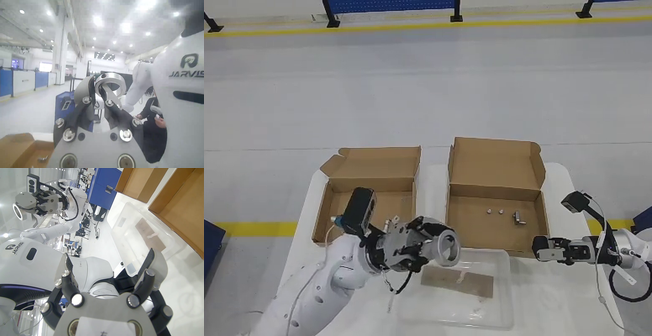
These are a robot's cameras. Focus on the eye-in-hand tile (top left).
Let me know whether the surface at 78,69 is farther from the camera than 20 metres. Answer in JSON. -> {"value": false}
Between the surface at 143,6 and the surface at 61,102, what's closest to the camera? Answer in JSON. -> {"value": "surface at 61,102"}
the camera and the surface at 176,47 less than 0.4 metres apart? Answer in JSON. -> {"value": true}
